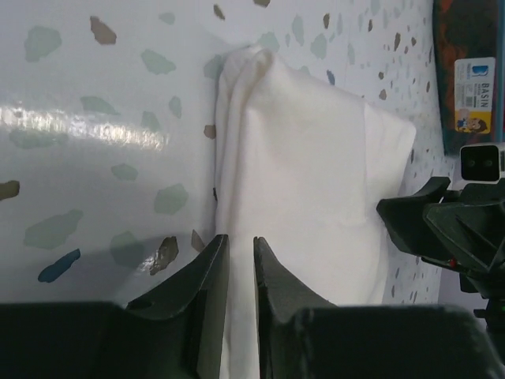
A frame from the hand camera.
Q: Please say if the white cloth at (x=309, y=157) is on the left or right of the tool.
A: Right
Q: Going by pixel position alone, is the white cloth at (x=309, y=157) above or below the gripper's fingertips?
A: Above
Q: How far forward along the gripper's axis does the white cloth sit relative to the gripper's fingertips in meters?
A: About 0.081 meters
